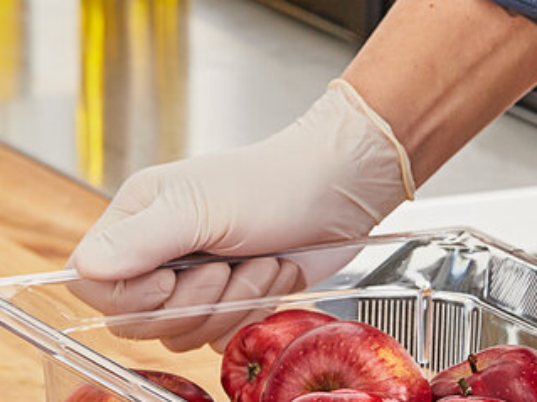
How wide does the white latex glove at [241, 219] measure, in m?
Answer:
0.084 m or so.
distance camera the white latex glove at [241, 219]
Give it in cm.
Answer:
Somewhere near 154.0 cm.
